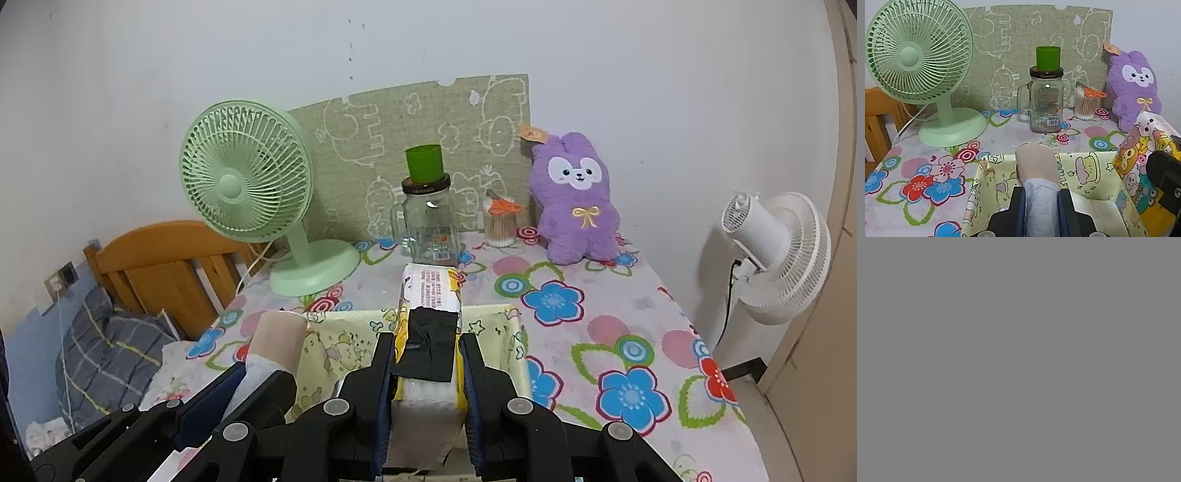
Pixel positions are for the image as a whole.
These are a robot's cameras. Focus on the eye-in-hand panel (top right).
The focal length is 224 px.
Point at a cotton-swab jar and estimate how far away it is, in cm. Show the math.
Location: (1086, 102)
Endpoints: (1074, 98), (1098, 108)
Apparent size = √((1098 − 1074)² + (108 − 98)²) = 26 px
Physical size ≈ 6.6 cm
Depth = focal length × physical size / apparent size = 224 × 6.6 / 26 = 56.9 cm
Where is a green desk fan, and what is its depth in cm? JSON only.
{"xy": [920, 64], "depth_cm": 32.3}
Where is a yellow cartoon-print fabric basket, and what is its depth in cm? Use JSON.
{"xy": [1084, 170], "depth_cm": 27.3}
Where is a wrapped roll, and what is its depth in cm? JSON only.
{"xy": [1038, 209], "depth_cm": 10.3}
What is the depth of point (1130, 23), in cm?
51.5
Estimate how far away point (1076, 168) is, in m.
0.271
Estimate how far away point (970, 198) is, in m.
0.204
